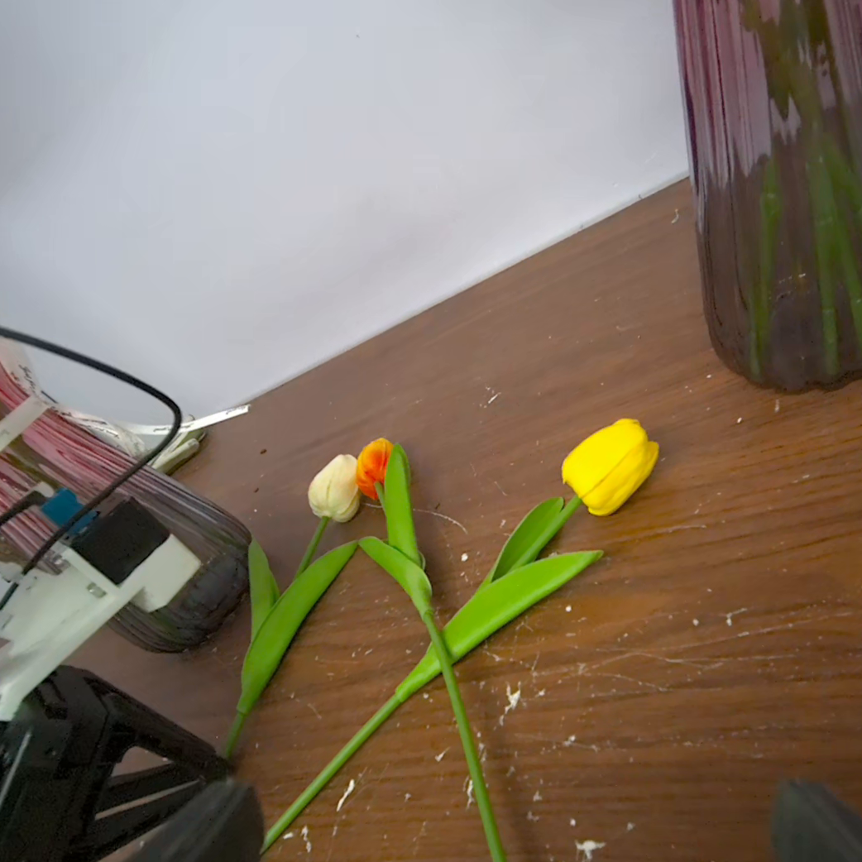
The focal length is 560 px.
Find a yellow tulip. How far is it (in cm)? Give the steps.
Position in the image: (607, 465)
Endpoints: (577, 496), (646, 434)
Apparent size = √((646 − 577)² + (496 − 434)²) = 93 px
True size ≈ 4.3 cm
Distance = focal length × true size / apparent size = 560 × 4.3 / 93 = 25.9 cm
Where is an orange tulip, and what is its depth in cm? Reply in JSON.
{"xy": [375, 461], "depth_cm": 37.9}
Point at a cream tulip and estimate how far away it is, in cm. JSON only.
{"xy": [335, 486], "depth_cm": 38.5}
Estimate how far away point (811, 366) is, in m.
0.25
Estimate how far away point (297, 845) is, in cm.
25.2
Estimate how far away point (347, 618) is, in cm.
33.4
